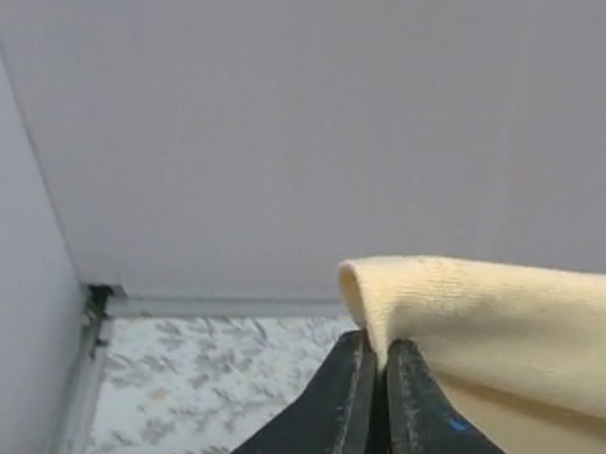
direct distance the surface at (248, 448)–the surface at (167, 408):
61.1 centimeters
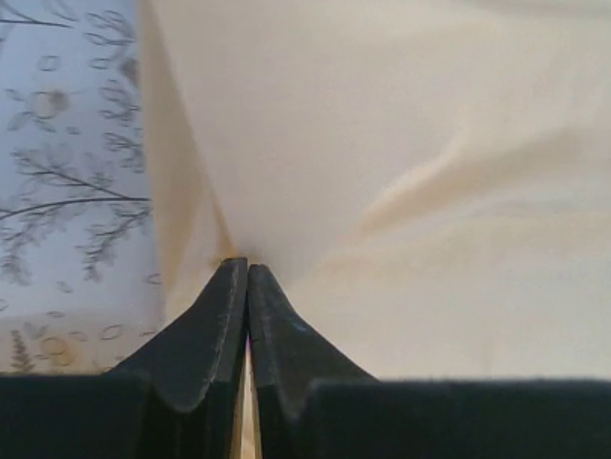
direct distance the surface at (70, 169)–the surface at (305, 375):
13.9 centimeters
